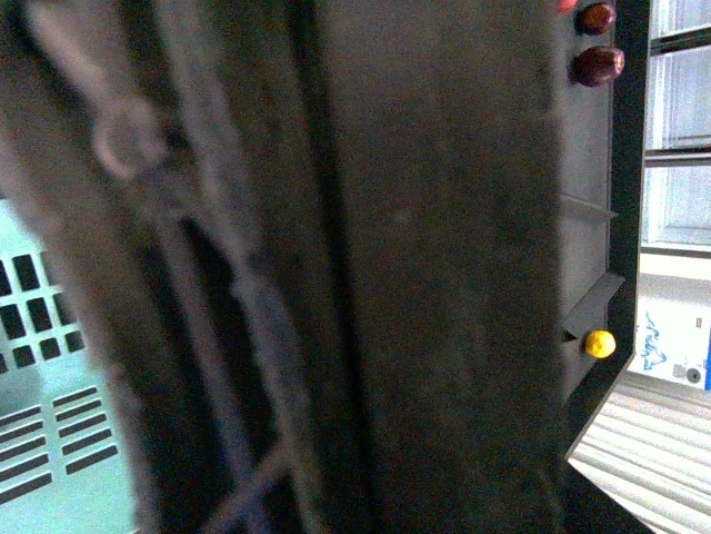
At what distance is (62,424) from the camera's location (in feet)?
0.849

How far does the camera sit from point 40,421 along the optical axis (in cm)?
25.1

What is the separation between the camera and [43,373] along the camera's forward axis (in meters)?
0.255

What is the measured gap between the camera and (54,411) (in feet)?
0.840

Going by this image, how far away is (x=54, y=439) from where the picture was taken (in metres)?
0.255

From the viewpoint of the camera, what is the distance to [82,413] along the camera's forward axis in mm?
266

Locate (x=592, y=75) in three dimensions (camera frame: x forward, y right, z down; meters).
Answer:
(0.835, 0.452, -0.373)

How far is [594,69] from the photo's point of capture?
82.8 cm

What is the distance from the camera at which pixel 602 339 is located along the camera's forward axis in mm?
1023

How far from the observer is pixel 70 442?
26.0cm
